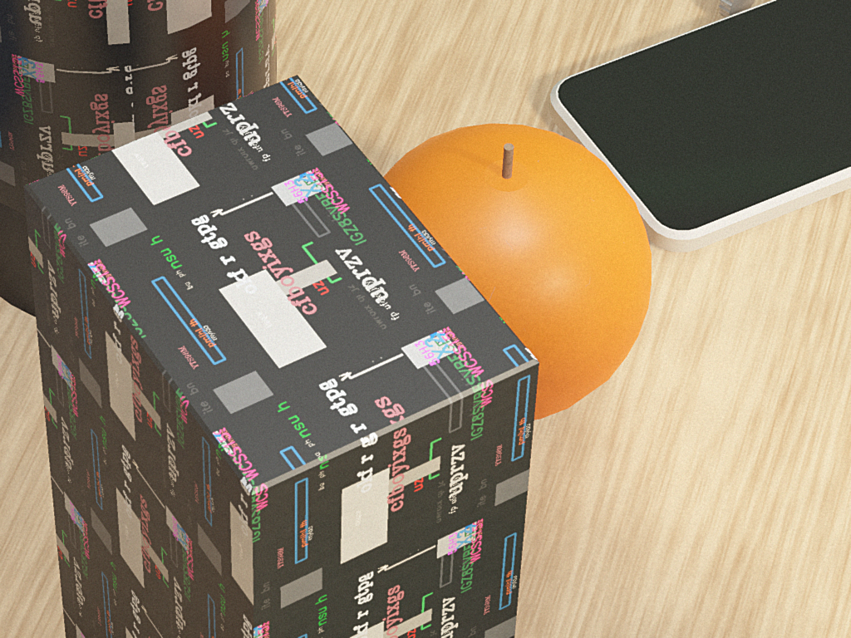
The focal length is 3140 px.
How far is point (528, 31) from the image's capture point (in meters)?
0.92

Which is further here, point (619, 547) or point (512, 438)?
point (619, 547)

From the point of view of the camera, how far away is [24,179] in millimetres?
803

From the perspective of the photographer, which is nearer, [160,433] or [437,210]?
[160,433]

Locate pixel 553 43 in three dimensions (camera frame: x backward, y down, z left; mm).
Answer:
(-920, -81, -38)

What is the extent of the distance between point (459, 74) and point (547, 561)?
0.581 ft

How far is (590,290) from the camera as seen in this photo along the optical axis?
778 mm

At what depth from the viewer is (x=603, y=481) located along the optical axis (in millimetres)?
812

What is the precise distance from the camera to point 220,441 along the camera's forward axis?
603mm

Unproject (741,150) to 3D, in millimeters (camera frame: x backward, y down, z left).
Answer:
(-881, -47, -89)

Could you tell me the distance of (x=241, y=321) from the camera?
623 mm

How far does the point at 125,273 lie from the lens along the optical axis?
24.83 inches

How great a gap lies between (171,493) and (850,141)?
0.31 m

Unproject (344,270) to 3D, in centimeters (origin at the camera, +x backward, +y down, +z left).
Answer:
(-63.3, -1.0, 1.6)

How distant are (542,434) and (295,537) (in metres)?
0.22

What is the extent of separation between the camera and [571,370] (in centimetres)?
78.5

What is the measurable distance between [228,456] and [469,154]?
206 mm

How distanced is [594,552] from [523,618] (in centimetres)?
2.8

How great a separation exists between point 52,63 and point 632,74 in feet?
0.66

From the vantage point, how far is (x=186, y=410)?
2.002 ft

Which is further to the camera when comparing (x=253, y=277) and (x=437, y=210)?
(x=437, y=210)
